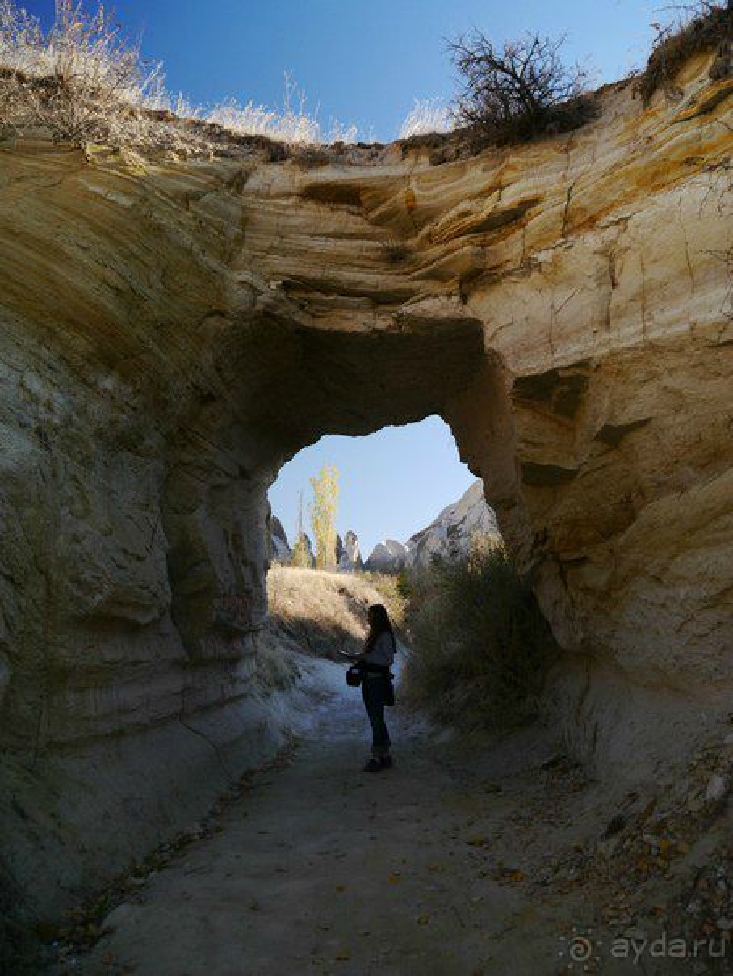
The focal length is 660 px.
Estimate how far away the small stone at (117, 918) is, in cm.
334.8
